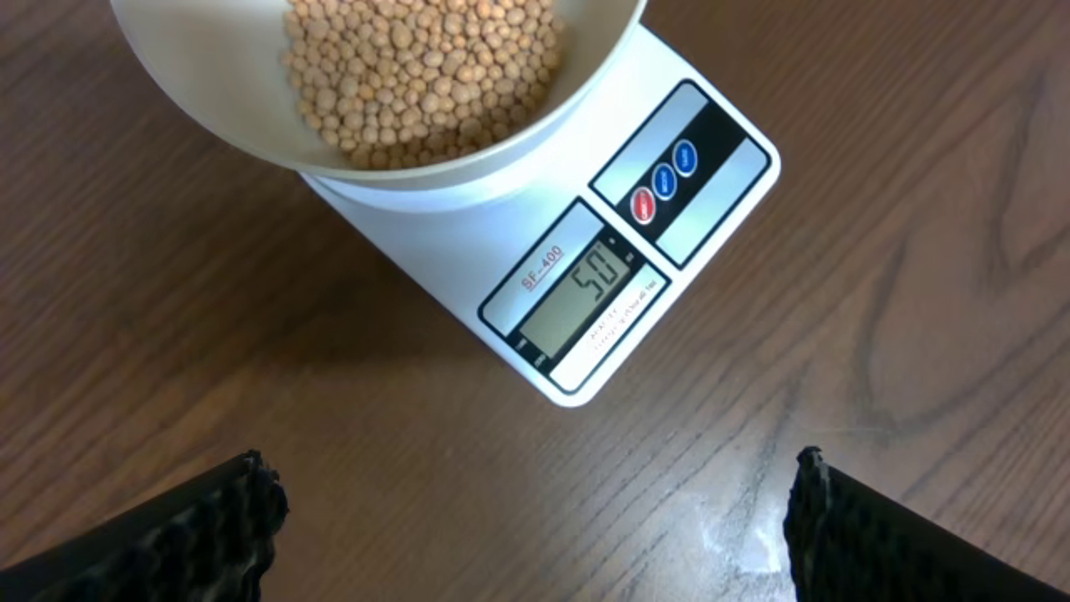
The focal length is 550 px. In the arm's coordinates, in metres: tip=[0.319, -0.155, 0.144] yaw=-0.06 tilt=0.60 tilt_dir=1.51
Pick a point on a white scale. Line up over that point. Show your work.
White scale: at (559, 266)
Going straight down, the gripper lands at: (537, 423)
Gap right in the picture ≈ 0.009 m
Gap up in the picture ≈ 0.069 m
Picture right, in the arm's axes = (cos(yaw), sin(yaw)) = (cos(-0.06), sin(-0.06)) = (0.998, -0.060)
Picture up, in the arm's axes = (-sin(yaw), cos(yaw)) = (0.060, 0.998)
Move = gap right × picture right + gap up × picture up = 0.009 × (0.998, -0.060) + 0.069 × (0.060, 0.998) = (0.013, 0.068) m
New position = tip + move = (0.319, -0.155) + (0.013, 0.068) = (0.332, -0.087) m
Length of the move = √(0.013² + 0.068²) = 0.069 m
Already lined up (within 0.02 m)? 0.069 ≥ 0.02, so no
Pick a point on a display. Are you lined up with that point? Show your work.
Display: at (599, 273)
Going straight down, the gripper lands at: (537, 423)
Gap right in the picture ≈ 0.026 m
Gap up in the picture ≈ 0.066 m
Picture right, in the arm's axes = (cos(yaw), sin(yaw)) = (cos(-0.06), sin(-0.06)) = (0.998, -0.060)
Picture up, in the arm's axes = (-sin(yaw), cos(yaw)) = (0.060, 0.998)
Move = gap right × picture right + gap up × picture up = 0.026 × (0.998, -0.060) + 0.066 × (0.060, 0.998) = (0.030, 0.064) m
New position = tip + move = (0.319, -0.155) + (0.030, 0.064) = (0.349, -0.091) m
Length of the move = √(0.030² + 0.064²) = 0.071 m
Lined up (within 0.02 m)? 0.071 ≥ 0.02, so no
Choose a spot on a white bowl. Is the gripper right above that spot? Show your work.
White bowl: at (209, 44)
Going straight down, the gripper lands at: (537, 423)
Gap right in the picture ≈ -0.118 m
Gap up in the picture ≈ 0.136 m
Picture right, in the arm's axes = (cos(yaw), sin(yaw)) = (cos(-0.06), sin(-0.06)) = (0.998, -0.060)
Picture up, in the arm's axes = (-sin(yaw), cos(yaw)) = (0.060, 0.998)
Move = gap right × picture right + gap up × picture up = -0.118 × (0.998, -0.060) + 0.136 × (0.060, 0.998) = (-0.110, 0.143) m
New position = tip + move = (0.319, -0.155) + (-0.110, 0.143) = (0.209, -0.012) m
Length of the move = √((-0.110)² + 0.143²) = 0.180 m
Lined up (within 0.02 m)? 0.180 ≥ 0.02, so no
